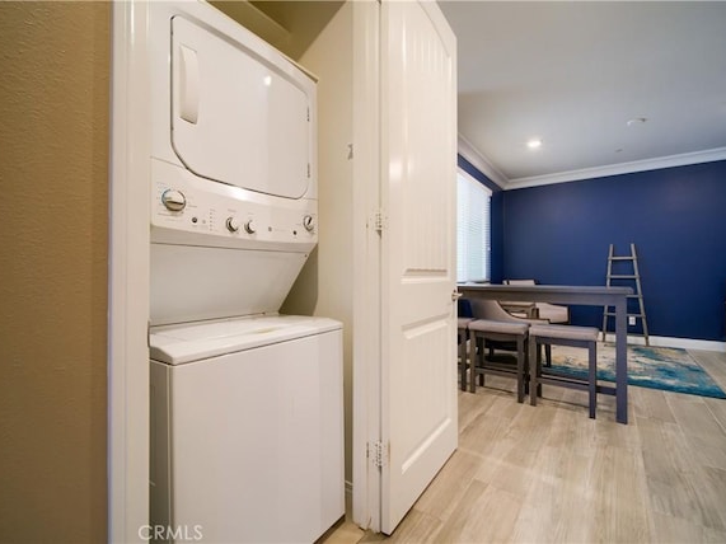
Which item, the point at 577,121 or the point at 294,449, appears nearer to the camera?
the point at 294,449

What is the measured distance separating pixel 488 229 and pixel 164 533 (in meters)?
4.89

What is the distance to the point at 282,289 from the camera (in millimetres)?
1379

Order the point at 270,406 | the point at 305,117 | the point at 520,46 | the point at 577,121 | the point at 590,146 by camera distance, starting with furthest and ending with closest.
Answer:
1. the point at 590,146
2. the point at 577,121
3. the point at 520,46
4. the point at 305,117
5. the point at 270,406

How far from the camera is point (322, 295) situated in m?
1.42

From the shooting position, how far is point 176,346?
0.83 meters

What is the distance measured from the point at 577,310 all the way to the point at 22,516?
546 centimetres

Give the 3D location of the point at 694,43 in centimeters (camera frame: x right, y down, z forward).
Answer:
(219, -150, 209)

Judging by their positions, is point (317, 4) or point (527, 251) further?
point (527, 251)

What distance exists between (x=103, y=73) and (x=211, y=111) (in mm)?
438

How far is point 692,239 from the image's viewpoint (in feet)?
13.1

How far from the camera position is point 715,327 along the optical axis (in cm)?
387

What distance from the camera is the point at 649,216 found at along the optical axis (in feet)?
13.9

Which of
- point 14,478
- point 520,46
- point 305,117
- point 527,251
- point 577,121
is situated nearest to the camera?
point 14,478

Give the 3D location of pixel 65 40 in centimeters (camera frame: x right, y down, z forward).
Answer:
(-48, -38, 54)

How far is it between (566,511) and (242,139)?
1.88 metres

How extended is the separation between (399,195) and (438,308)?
608mm

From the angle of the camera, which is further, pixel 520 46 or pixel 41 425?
pixel 520 46

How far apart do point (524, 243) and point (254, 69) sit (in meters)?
4.96

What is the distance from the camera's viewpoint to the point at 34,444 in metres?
0.52

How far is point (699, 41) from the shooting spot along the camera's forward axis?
207 centimetres

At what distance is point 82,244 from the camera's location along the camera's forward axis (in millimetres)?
557

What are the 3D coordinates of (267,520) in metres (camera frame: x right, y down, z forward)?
(-0.28, 0.72, 0.95)
